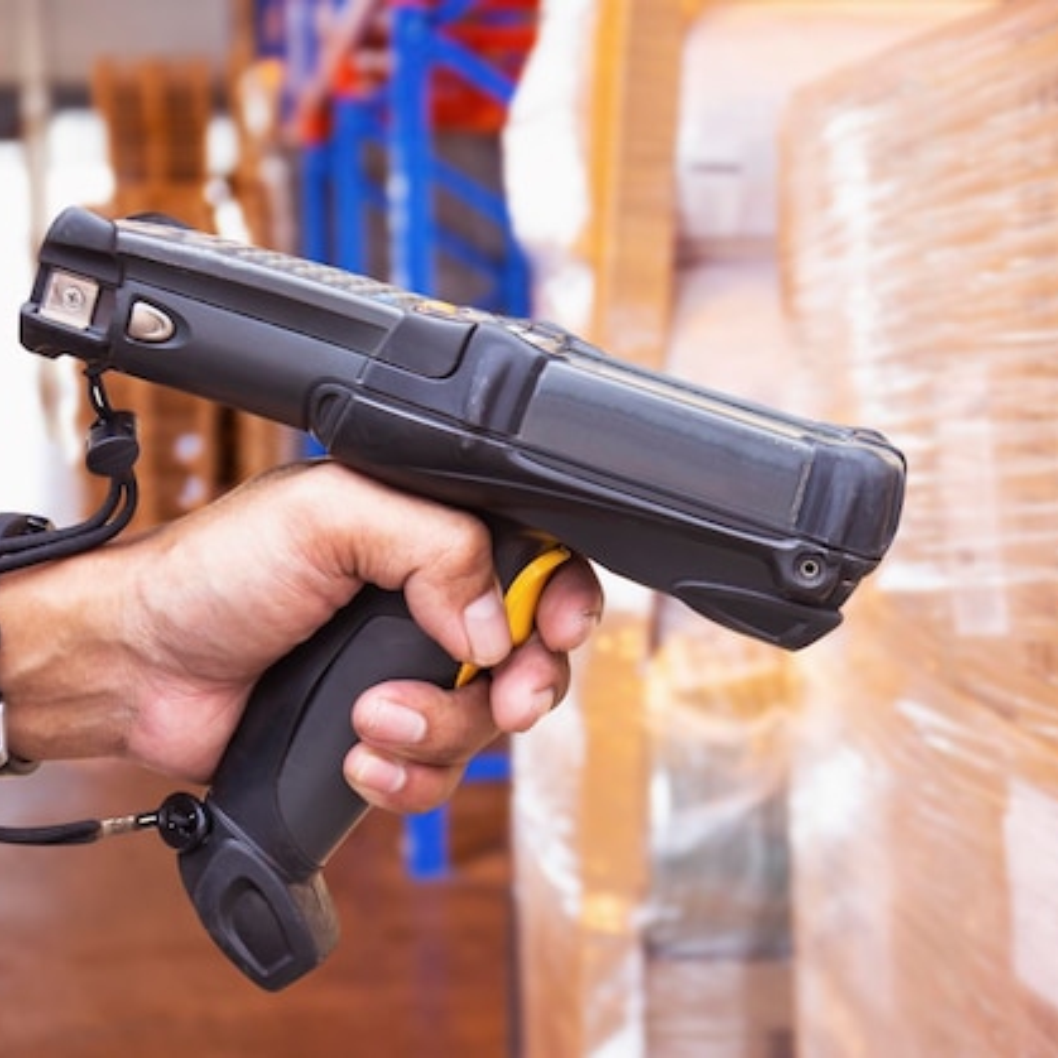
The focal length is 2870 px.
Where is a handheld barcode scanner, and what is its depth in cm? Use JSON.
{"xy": [445, 445], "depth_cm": 68.8}
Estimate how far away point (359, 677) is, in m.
0.734
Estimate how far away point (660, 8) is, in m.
1.090
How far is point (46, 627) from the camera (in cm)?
74.9
